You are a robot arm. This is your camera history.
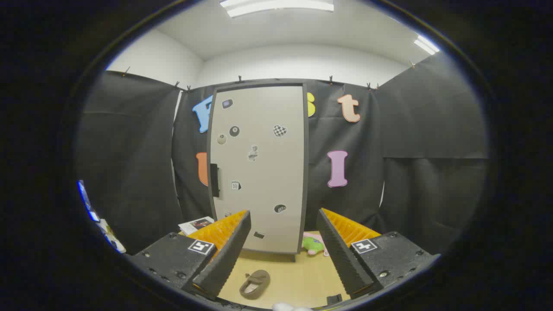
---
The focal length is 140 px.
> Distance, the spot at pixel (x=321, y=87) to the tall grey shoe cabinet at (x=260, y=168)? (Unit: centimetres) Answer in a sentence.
The vector from the spot at pixel (x=321, y=87) to the tall grey shoe cabinet at (x=260, y=168) has a length of 97.9 cm.
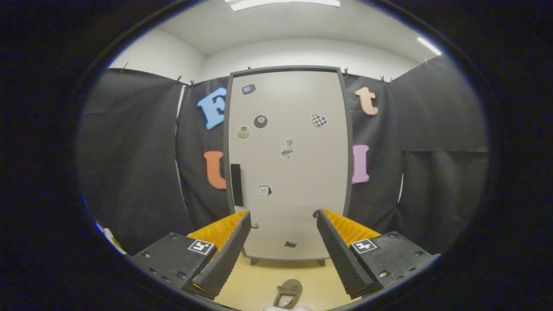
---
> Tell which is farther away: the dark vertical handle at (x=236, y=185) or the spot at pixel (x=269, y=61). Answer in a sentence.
Comparing the spot at pixel (x=269, y=61) and the dark vertical handle at (x=236, y=185), the more distant object is the spot at pixel (x=269, y=61).
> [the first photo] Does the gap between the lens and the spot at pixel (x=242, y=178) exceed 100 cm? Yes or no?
no
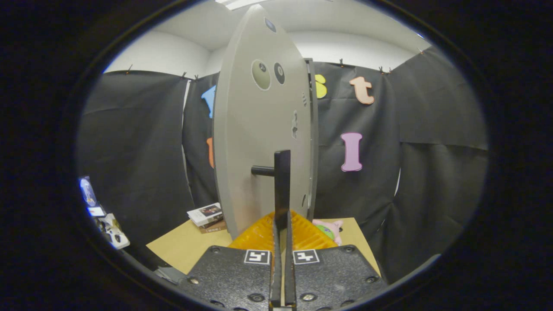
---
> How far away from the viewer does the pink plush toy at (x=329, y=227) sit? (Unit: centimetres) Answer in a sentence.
The pink plush toy at (x=329, y=227) sits 58.7 cm from the camera.
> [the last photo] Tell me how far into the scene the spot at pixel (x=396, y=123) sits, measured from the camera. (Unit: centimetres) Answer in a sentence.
The depth at the spot at pixel (x=396, y=123) is 73.8 cm.
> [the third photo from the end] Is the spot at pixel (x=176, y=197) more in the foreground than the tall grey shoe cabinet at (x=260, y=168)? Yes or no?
no
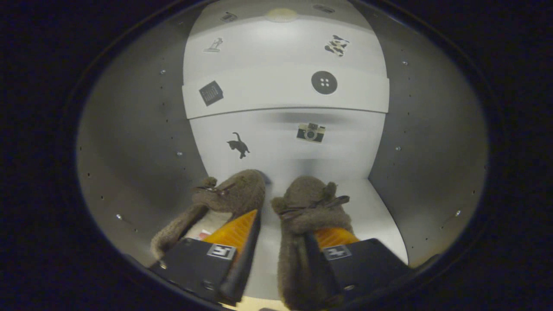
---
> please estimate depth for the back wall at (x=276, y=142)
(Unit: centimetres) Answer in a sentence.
The depth at the back wall at (x=276, y=142) is 23.2 cm.
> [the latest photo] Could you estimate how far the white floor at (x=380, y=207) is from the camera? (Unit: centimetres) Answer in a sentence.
The z-distance from the camera to the white floor at (x=380, y=207) is 18.1 cm.
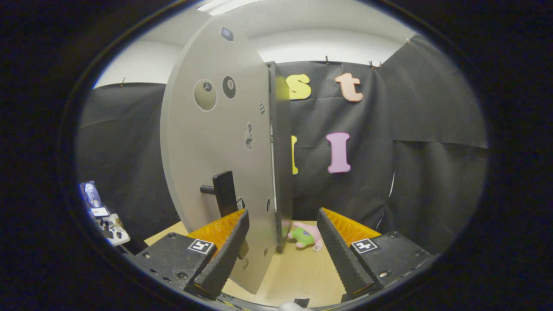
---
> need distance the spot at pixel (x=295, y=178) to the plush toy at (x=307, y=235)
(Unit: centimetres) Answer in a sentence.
The estimated distance from the plush toy at (x=307, y=235) to the spot at pixel (x=295, y=178) is 45.9 cm.
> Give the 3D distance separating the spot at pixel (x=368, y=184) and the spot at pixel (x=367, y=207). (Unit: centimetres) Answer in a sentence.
The spot at pixel (x=368, y=184) and the spot at pixel (x=367, y=207) sit about 21.7 cm from each other.
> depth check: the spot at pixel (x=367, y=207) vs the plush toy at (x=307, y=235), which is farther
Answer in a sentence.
From the camera's viewpoint, the farther of the spot at pixel (x=367, y=207) and the plush toy at (x=307, y=235) is the spot at pixel (x=367, y=207).
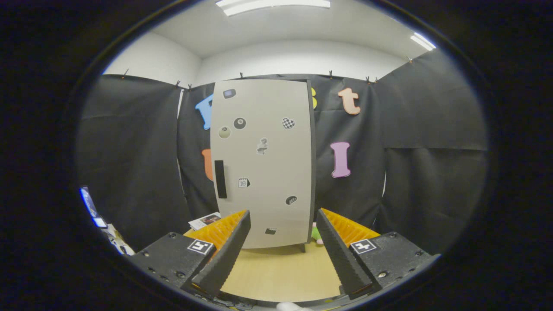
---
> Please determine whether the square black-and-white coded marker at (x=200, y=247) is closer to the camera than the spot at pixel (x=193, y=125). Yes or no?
yes
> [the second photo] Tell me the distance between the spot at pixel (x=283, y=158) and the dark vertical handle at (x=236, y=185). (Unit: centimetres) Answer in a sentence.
The real-world distance between the spot at pixel (x=283, y=158) and the dark vertical handle at (x=236, y=185) is approximately 19.6 cm.
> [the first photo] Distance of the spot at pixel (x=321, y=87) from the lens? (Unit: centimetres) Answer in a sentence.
From the lens, the spot at pixel (x=321, y=87) is about 100.1 cm away.
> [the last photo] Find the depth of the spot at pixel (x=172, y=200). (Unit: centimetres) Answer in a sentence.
The distance between the lens and the spot at pixel (x=172, y=200) is 83.9 cm.
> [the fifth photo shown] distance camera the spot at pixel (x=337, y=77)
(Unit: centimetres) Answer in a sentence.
The range from the camera to the spot at pixel (x=337, y=77) is 78.1 cm.
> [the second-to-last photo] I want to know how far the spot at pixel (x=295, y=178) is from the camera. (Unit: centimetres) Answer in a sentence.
The picture puts the spot at pixel (x=295, y=178) at a depth of 93.8 cm.
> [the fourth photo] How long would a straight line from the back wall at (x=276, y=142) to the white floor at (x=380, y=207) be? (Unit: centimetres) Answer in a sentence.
Taking depth into account, the back wall at (x=276, y=142) and the white floor at (x=380, y=207) are 22.8 cm apart.
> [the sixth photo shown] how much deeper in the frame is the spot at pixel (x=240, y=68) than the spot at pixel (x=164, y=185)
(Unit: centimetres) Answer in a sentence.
The spot at pixel (x=240, y=68) sits deeper in the scene than the spot at pixel (x=164, y=185), by 29.7 cm.
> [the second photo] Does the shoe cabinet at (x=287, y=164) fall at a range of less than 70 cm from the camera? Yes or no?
yes
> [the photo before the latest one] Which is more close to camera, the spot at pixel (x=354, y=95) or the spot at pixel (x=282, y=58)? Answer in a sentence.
Of the spot at pixel (x=354, y=95) and the spot at pixel (x=282, y=58), the camera is closer to the spot at pixel (x=354, y=95).
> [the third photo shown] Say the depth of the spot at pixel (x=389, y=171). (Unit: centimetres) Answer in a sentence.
The spot at pixel (x=389, y=171) lies at roughly 79.3 cm from the camera.
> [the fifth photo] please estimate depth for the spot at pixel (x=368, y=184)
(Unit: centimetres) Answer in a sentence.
From the lens, the spot at pixel (x=368, y=184) is about 80.8 cm away.
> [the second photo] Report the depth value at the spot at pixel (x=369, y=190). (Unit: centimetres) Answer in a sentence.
The range from the camera to the spot at pixel (x=369, y=190) is 85.1 cm.
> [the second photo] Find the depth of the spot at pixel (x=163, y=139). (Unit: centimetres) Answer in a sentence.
Seen from the camera, the spot at pixel (x=163, y=139) lies at a depth of 76.2 cm.
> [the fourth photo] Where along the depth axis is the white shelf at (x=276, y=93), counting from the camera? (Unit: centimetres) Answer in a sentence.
The z-distance from the camera to the white shelf at (x=276, y=93) is 19.0 cm.
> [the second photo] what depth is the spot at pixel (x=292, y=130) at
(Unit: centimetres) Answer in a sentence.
Measured from the camera, the spot at pixel (x=292, y=130) is 43.5 cm away.
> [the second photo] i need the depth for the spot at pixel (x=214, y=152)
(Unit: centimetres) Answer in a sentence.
From the look of it, the spot at pixel (x=214, y=152) is 92.2 cm from the camera.
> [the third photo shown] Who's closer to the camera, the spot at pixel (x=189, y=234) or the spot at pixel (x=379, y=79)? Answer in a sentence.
When the spot at pixel (x=189, y=234) and the spot at pixel (x=379, y=79) are compared by distance to the camera, the closer is the spot at pixel (x=189, y=234).
